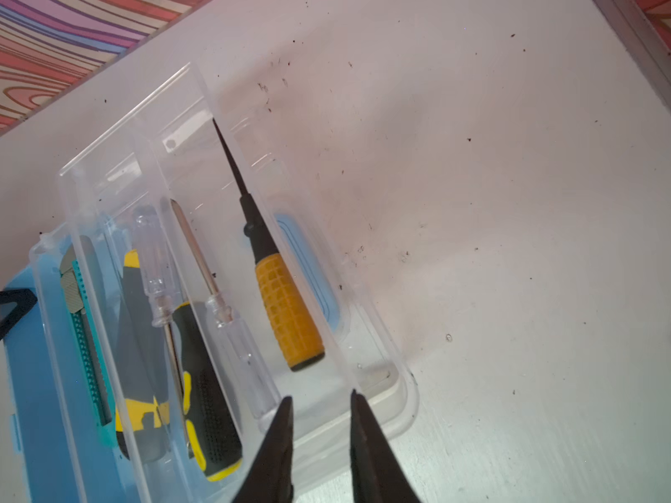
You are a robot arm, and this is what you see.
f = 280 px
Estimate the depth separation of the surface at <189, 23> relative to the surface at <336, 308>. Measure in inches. 4.1 inches
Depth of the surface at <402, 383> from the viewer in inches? 9.4 inches
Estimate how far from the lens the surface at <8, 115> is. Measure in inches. 16.9 inches
